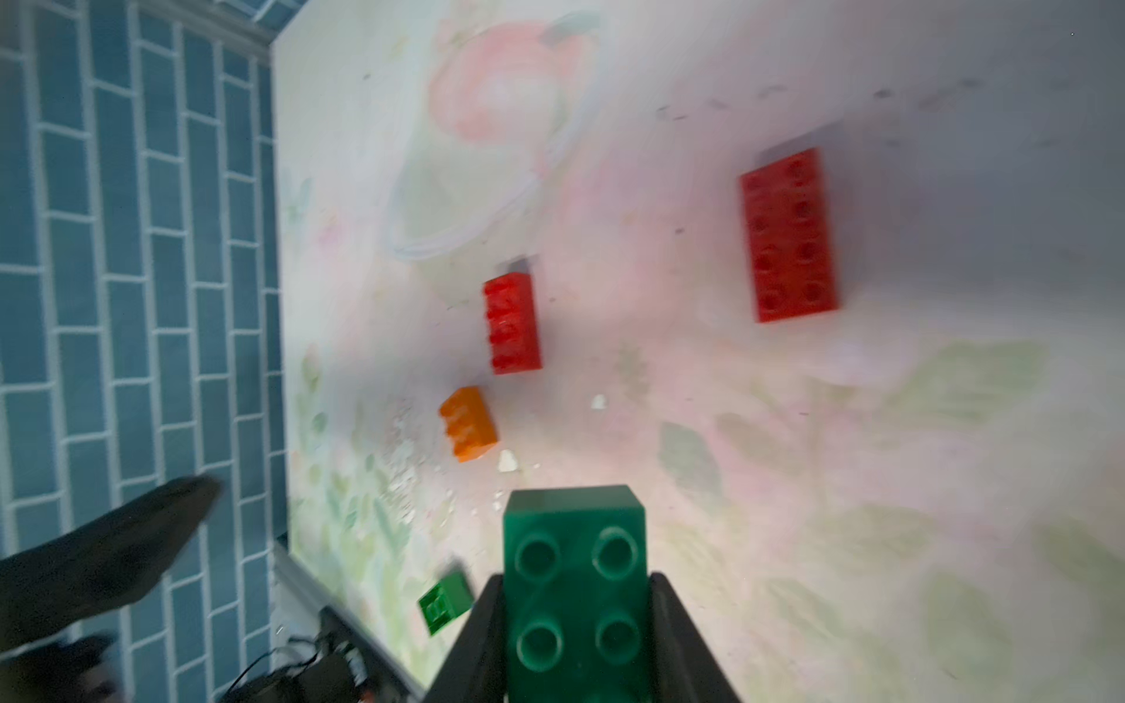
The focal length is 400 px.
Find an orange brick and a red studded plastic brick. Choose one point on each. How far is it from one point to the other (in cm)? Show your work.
Orange brick: at (470, 430), depth ~ 30.8 cm
Red studded plastic brick: at (783, 188), depth ~ 17.1 cm
Difference across the image ~ 20.6 cm
Depth difference = 30.8 - 17.1 = 13.7 cm
Total distance = sqrt(difference across the image**2 + depth difference**2) = sqrt(20.6**2 + 13.7**2) = 24.7 cm
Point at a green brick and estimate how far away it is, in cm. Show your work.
Position in the image: (576, 565)
Opposite edges: (505, 598), (649, 592)
Size in the image = sqrt((649 - 505)**2 + (598 - 592)**2) = 144 px
Real size ~ 3.0 cm
Depth = focal length * real size / size in the image = 400 * 3.0 / 144 = 8.3 cm
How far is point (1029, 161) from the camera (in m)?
0.141
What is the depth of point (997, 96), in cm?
14.5
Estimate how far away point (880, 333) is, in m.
0.169
